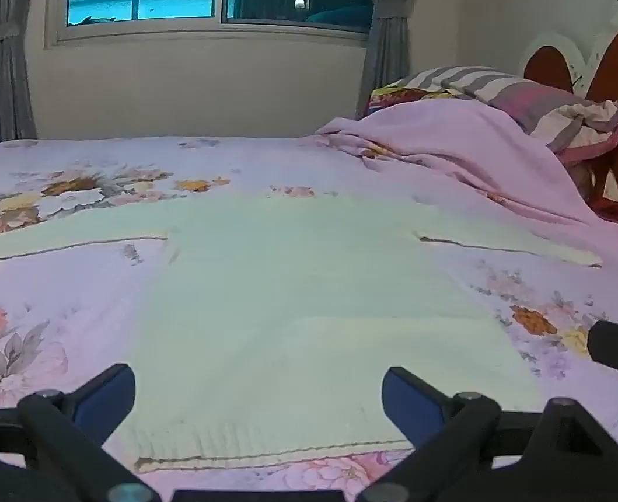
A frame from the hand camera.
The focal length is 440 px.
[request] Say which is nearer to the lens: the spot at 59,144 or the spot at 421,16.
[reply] Should be the spot at 59,144.
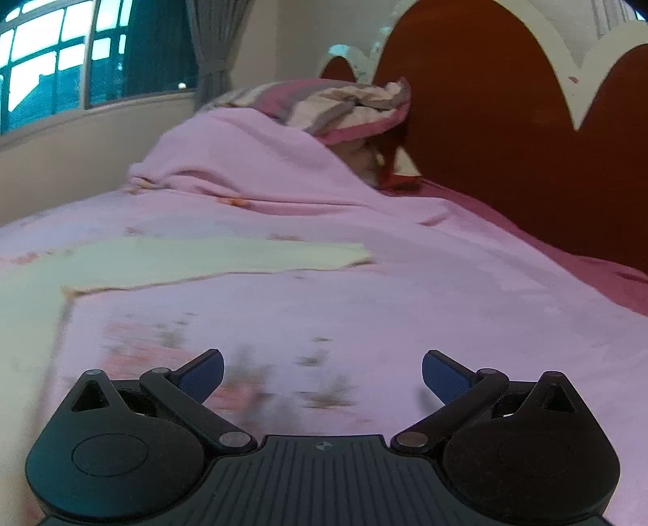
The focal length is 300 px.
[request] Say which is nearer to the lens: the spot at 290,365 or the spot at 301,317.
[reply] Should be the spot at 290,365.
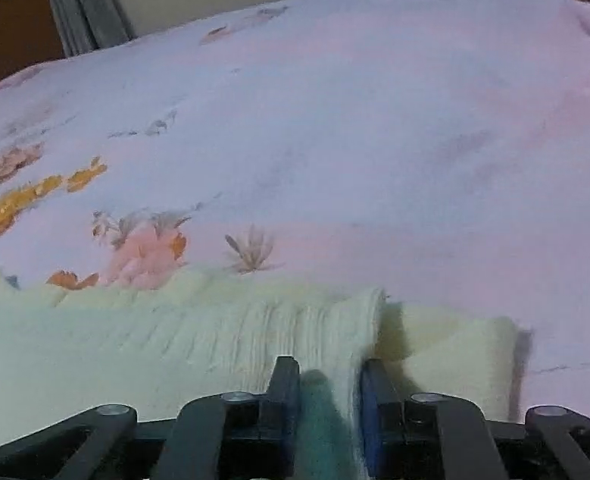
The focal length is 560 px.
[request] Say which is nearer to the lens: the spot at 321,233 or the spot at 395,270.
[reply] Should be the spot at 395,270.
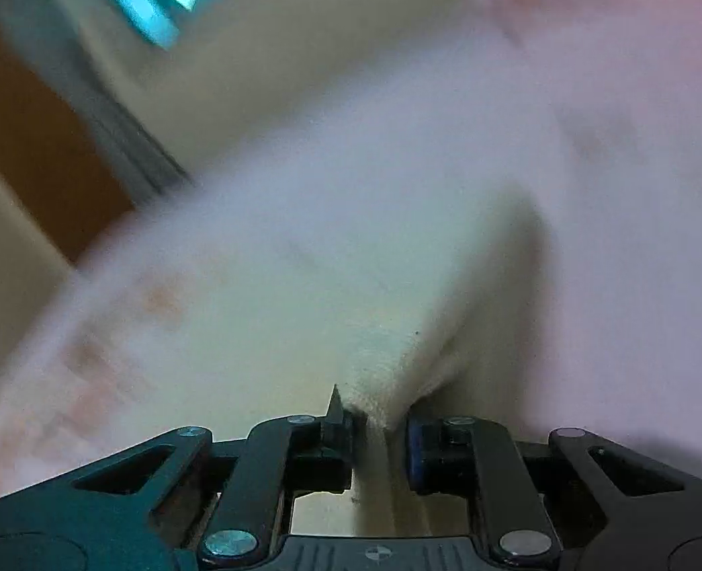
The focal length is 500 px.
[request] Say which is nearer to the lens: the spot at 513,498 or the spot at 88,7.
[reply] Should be the spot at 513,498.
